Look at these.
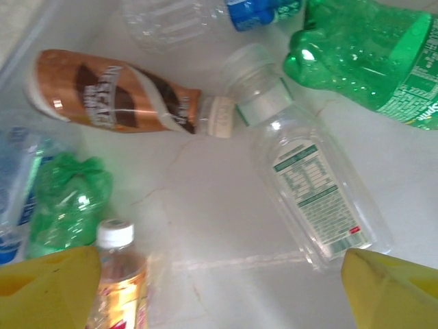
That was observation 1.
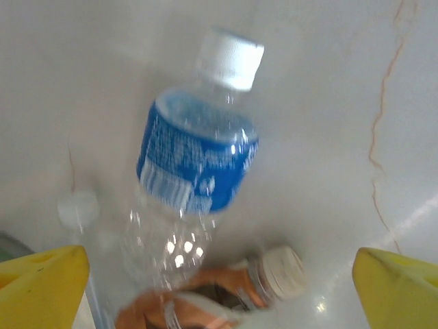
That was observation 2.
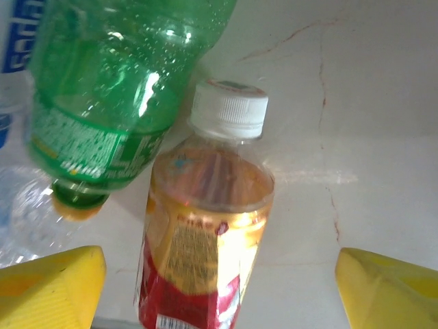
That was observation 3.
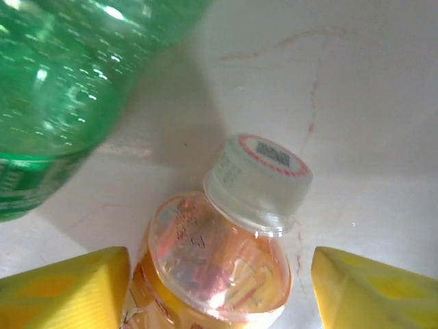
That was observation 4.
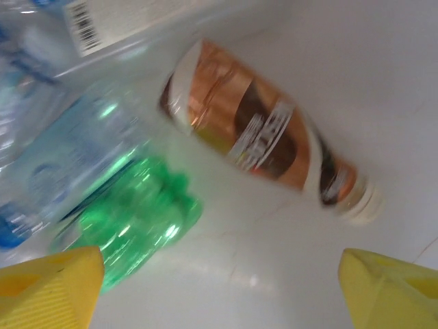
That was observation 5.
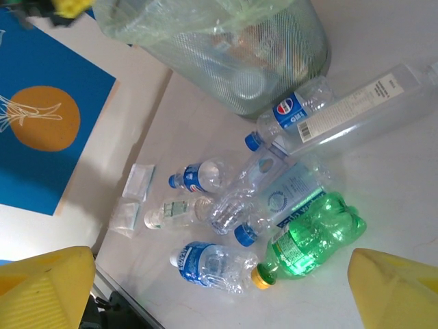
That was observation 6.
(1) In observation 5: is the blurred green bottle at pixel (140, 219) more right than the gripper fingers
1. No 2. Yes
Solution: 1
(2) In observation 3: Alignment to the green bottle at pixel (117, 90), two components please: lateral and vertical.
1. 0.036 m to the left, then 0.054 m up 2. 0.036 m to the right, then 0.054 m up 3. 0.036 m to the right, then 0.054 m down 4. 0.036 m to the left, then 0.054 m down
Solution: 1
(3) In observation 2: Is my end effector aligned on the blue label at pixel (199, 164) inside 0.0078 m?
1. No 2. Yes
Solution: 1
